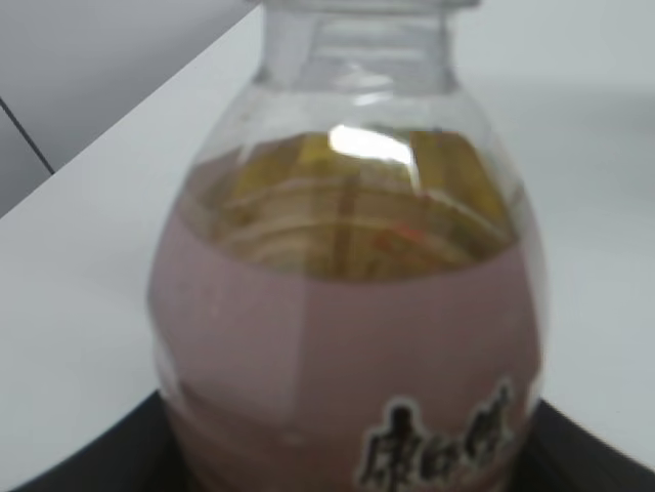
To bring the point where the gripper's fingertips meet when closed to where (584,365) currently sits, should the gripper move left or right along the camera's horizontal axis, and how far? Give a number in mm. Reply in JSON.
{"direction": "right", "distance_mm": 115}

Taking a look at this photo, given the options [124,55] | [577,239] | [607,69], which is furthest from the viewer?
[124,55]

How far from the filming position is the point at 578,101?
384 millimetres

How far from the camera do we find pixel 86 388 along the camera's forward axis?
0.264 m

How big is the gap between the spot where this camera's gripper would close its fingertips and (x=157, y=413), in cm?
4.6

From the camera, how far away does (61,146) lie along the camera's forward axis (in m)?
0.525

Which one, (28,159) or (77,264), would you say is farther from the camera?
(28,159)

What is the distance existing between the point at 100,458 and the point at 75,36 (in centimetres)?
54.6

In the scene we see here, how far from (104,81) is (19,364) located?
368 millimetres

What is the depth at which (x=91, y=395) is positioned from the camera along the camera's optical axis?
0.855ft

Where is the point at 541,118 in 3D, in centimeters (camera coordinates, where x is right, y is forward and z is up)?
(15.9, 37.7, 8.2)

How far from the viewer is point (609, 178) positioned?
1.049ft

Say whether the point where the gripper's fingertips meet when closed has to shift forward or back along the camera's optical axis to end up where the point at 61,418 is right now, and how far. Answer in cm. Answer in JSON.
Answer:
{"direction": "forward", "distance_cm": 13.2}

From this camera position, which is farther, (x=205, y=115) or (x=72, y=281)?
(x=205, y=115)

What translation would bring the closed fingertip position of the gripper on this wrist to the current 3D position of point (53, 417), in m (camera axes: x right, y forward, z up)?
(-0.139, 0.133, -0.058)

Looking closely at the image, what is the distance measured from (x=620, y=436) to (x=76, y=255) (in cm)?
33.3

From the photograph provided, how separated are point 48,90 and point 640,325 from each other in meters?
0.531

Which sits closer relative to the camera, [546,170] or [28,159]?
[546,170]

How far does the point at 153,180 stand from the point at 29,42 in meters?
0.211

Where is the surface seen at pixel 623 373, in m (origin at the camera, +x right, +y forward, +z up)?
(0.132, 0.227, -0.064)

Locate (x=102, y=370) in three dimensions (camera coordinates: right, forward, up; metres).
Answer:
(-0.120, 0.271, -0.075)

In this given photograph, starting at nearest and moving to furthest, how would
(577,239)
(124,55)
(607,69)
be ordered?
(577,239)
(607,69)
(124,55)

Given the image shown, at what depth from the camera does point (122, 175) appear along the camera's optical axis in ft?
1.369

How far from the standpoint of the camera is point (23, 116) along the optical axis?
0.483 metres

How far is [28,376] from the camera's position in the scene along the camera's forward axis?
0.903 feet

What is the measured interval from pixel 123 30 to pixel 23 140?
0.551ft

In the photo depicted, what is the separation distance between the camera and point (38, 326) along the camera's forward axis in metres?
0.303
